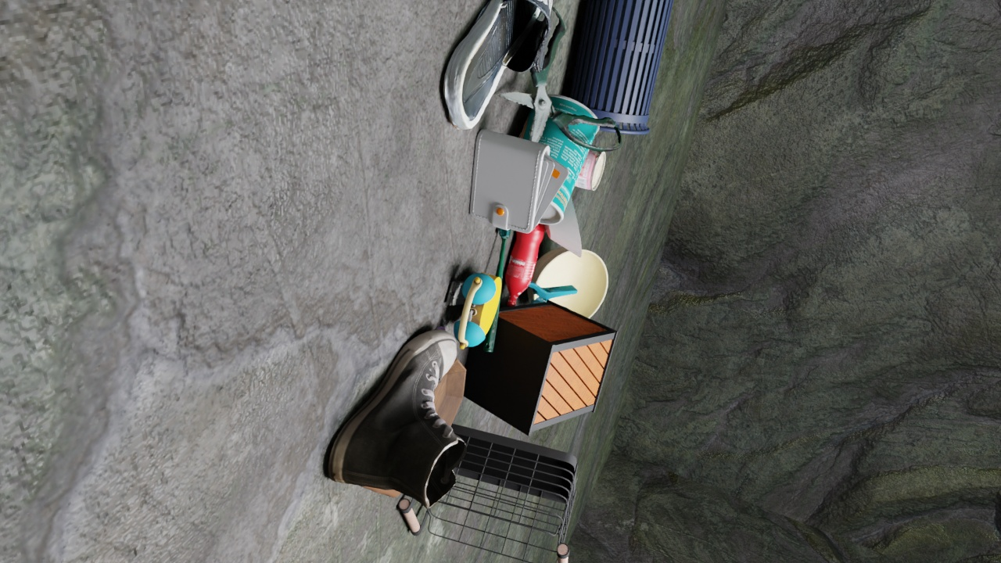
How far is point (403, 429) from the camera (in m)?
0.772
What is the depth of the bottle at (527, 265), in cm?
111.6
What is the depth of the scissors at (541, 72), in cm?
92.3
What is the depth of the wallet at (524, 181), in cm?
87.6
